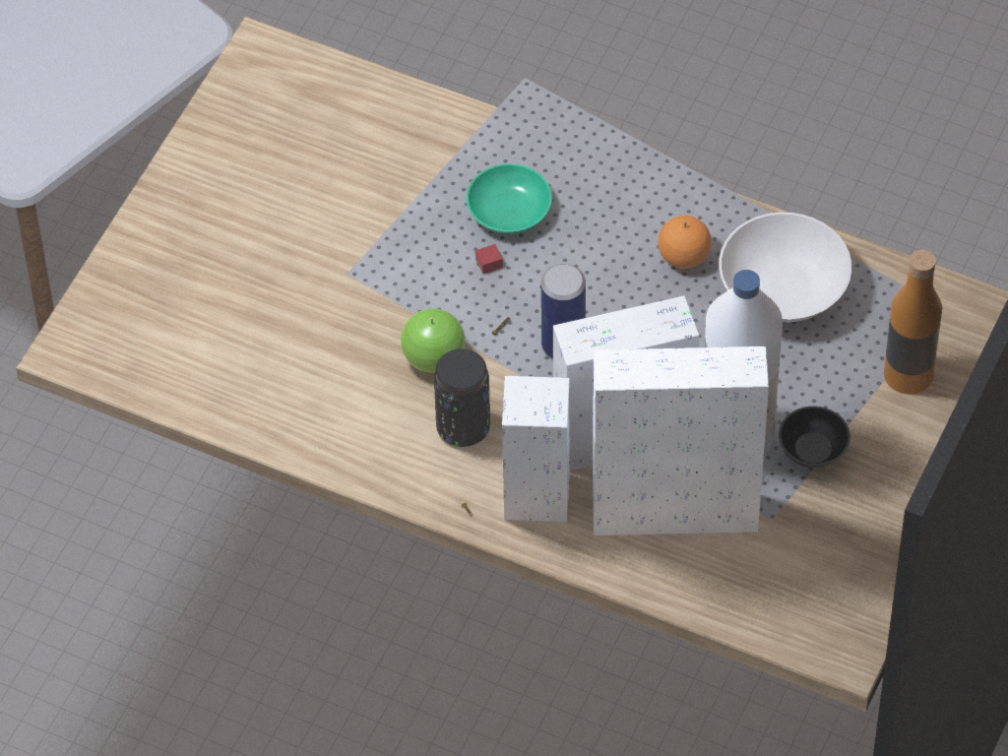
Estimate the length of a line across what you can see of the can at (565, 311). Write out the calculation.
Actual size ≈ 5.2 cm
Endpoints: (541, 311), (585, 311)
Size in pixels = 585 - 541 = 44 px
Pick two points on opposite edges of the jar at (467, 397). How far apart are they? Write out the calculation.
Actual size ≈ 6.4 cm
Endpoints: (435, 397), (489, 397)
Size in pixels = 489 - 435 = 54 px
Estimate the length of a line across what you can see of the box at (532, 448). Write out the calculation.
Actual size ≈ 7.6 cm
Endpoints: (503, 448), (569, 448)
Size in pixels = 569 - 503 = 66 px
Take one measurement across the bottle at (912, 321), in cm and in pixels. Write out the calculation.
Actual size ≈ 5.8 cm
Endpoints: (890, 319), (939, 324)
Size in pixels = √((939 - 890)² + (324 - 319)²) = 49 px
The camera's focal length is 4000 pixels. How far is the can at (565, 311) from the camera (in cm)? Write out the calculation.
Distance from the camera = focal length · actual size / size in pixels = 4000 · 5.2 / 44 = 472.7 cm
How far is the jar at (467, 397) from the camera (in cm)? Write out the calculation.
Distance from the camera = focal length · actual size / size in pixels = 4000 · 6.4 / 54 = 474.1 cm
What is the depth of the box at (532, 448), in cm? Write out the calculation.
Distance from the camera = focal length · actual size / size in pixels = 4000 · 7.6 / 66 = 460.6 cm
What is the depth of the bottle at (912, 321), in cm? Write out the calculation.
Distance from the camera = focal length · actual size / size in pixels = 4000 · 5.8 / 49 = 473.5 cm
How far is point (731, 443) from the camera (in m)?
4.539
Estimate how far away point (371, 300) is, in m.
4.893
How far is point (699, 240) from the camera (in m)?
4.872
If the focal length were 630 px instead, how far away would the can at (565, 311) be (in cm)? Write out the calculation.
Distance from the camera = focal length · actual size / size in pixels = 630 · 5.2 / 44 = 74.5 cm
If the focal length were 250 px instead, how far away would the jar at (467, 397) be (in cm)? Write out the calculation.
Distance from the camera = focal length · actual size / size in pixels = 250 · 6.4 / 54 = 29.6 cm
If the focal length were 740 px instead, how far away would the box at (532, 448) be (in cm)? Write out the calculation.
Distance from the camera = focal length · actual size / size in pixels = 740 · 7.6 / 66 = 85.2 cm
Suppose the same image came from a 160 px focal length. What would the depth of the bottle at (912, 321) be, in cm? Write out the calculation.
Distance from the camera = focal length · actual size / size in pixels = 160 · 5.8 / 49 = 18.9 cm
